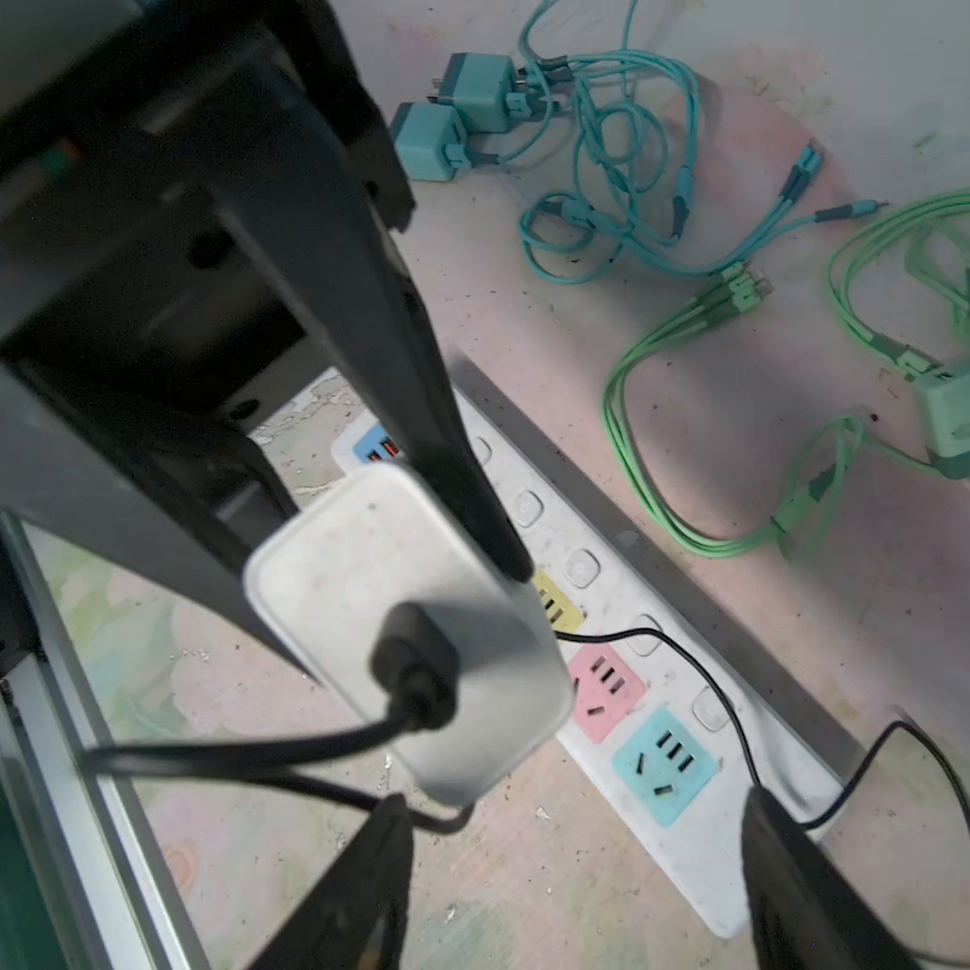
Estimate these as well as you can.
1. Turn the photo upside down with a half-turn. Is the power strip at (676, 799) then to the right or left of the blue USB block at (428, 132)?
left
2. Suppose the blue USB block at (428, 132) is rotated so it points at the power strip. Does it then point right or left in the camera's view?
right
3. A curtain is raised over the photo from its bottom edge. Which of the blue USB block at (428, 132) or the power strip gets covered first?
the power strip
4. A gripper starting at the camera moves straight at a fixed speed. Which of the power strip or the blue USB block at (428, 132) takes more time to reach?
the blue USB block
5. If a grayscale depth render shows close things white and distant things black, which would be blacker, the blue USB block at (428, 132) or the power strip?
the blue USB block
